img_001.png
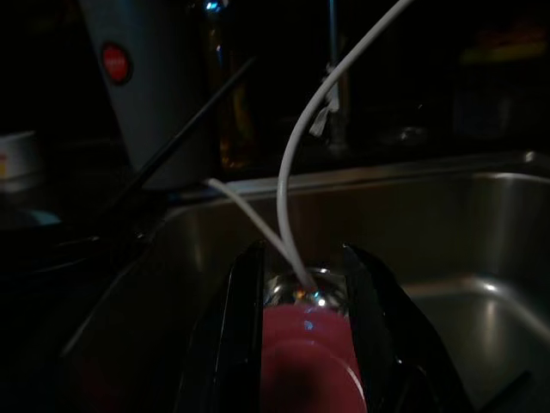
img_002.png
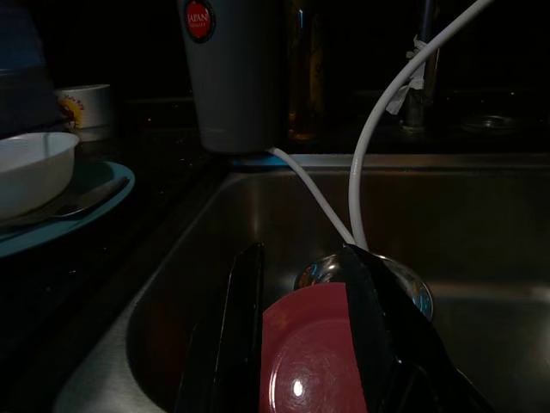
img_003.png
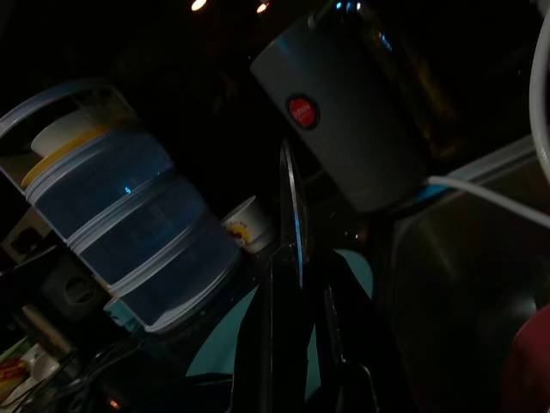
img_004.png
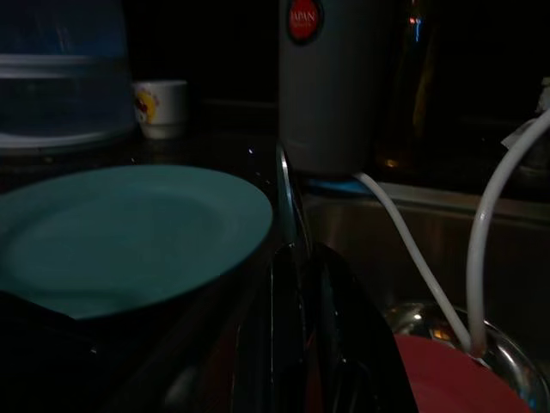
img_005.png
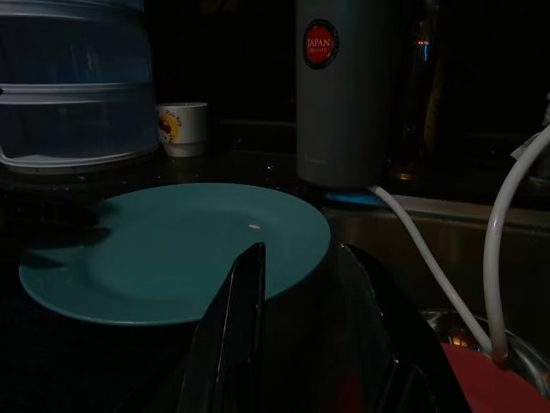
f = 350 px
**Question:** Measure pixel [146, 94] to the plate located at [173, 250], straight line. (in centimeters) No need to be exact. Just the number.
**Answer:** 36

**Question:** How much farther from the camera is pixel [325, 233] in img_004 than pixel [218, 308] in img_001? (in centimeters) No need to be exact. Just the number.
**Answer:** 32

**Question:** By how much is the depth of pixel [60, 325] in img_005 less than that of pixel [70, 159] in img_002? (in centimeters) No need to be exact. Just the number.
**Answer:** 12

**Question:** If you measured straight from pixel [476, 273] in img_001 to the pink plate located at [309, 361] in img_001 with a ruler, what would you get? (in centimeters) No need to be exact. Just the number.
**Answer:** 28

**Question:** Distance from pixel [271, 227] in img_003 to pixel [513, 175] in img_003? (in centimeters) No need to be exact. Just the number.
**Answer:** 37

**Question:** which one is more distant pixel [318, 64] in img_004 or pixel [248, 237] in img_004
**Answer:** pixel [318, 64] in img_004

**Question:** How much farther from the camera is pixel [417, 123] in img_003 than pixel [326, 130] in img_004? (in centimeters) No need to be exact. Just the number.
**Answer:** 6

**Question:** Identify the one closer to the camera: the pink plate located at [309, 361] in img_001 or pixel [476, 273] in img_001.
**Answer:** pink plate located at [309, 361] in img_001

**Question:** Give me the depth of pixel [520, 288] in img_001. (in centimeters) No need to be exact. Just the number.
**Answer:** 44

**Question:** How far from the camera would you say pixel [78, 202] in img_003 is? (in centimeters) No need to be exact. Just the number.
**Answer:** 53

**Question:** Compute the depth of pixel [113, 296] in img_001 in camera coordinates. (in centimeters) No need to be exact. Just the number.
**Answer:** 30

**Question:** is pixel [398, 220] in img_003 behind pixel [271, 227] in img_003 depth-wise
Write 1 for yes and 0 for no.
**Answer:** 0

